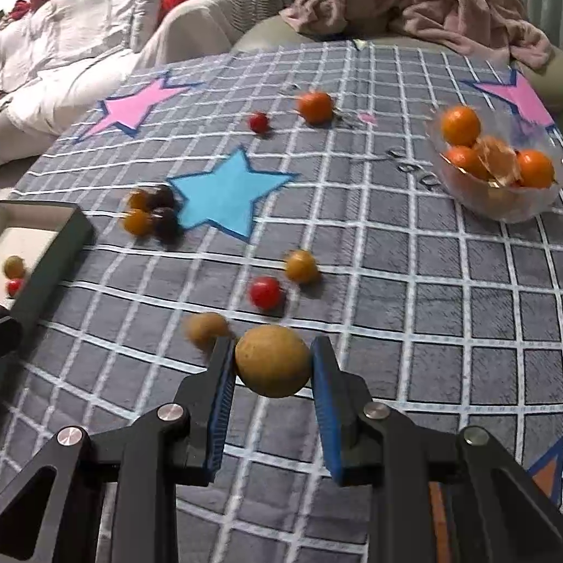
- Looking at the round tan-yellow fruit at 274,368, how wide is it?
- approximately 2.4 cm
